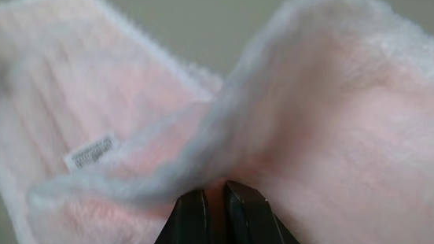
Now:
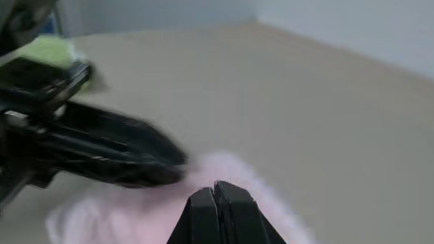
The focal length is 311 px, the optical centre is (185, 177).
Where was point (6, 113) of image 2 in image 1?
out of view
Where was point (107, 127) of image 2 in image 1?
out of view
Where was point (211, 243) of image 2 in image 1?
on the gripper
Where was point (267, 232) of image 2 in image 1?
on the gripper
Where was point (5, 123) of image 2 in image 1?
out of view
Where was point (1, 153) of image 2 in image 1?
out of view
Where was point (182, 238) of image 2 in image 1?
on the gripper
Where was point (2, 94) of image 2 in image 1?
out of view
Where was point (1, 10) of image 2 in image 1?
out of view
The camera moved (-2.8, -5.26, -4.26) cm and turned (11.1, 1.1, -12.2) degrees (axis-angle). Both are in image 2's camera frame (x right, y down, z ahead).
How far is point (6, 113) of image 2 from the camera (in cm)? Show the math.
In image 1: out of view, so can't triangulate
Depth: about 13.8 cm
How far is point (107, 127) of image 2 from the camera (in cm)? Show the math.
In image 1: out of view, so can't triangulate
Depth: about 15.9 cm
